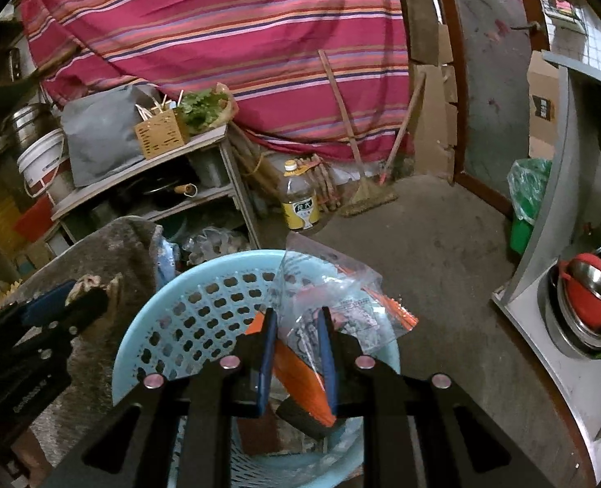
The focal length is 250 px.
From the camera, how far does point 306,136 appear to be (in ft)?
3.792

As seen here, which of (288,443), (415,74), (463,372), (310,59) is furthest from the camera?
(415,74)

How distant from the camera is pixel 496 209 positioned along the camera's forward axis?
103.9 centimetres

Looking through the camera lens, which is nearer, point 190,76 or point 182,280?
point 182,280

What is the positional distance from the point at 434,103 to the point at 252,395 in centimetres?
156.0

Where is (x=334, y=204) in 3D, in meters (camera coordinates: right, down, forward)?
(0.168, -0.199, 1.248)

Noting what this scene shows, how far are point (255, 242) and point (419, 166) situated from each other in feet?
3.626

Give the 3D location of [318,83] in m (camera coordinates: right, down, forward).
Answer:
(0.090, -0.757, 1.025)

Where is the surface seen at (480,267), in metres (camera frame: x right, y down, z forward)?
(0.704, 0.089, 0.809)

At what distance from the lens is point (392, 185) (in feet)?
4.476

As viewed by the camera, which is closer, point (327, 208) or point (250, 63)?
point (250, 63)

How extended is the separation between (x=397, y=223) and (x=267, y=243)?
0.601 metres

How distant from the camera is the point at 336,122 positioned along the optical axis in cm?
114.2

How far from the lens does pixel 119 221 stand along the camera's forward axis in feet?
1.510

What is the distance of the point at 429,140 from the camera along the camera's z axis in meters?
1.264

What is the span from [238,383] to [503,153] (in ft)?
4.550

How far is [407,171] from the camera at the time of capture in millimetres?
1392

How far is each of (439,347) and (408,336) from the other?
0.348ft

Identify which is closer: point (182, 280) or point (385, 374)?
point (385, 374)

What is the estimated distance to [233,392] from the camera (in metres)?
0.066

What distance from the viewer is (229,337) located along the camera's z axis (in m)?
0.319

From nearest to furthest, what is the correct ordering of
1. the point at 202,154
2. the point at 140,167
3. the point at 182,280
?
the point at 182,280, the point at 140,167, the point at 202,154

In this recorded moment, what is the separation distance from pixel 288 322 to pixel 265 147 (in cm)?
115.8
